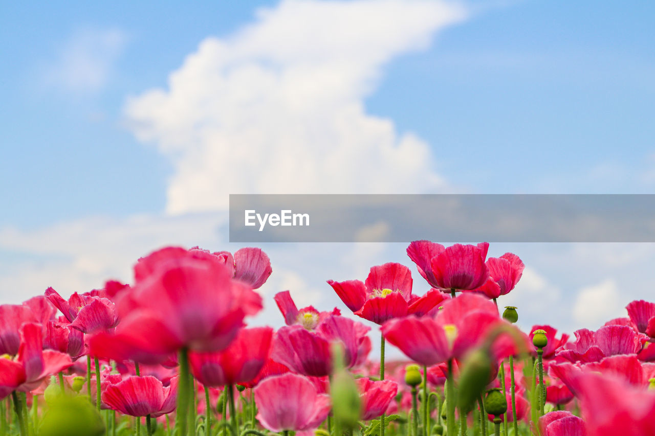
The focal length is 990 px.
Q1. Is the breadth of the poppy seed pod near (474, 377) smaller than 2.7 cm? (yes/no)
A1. Yes

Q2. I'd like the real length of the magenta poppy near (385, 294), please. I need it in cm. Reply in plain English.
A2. Somewhere around 10.1 cm.

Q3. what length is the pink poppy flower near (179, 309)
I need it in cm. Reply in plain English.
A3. Roughly 9.1 cm.

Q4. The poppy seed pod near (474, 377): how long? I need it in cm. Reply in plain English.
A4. I'd say 3.2 cm.

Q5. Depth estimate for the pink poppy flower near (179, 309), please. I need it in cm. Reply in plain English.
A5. 53.6 cm from the camera.

